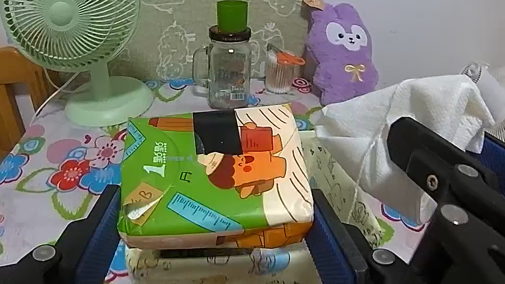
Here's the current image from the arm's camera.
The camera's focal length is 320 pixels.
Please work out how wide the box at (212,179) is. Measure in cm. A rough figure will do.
approximately 7cm

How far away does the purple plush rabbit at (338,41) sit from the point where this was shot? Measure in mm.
approximately 563mm

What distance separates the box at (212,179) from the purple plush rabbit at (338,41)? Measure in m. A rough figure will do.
approximately 0.53m

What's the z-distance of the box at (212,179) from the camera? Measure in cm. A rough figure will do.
approximately 11cm

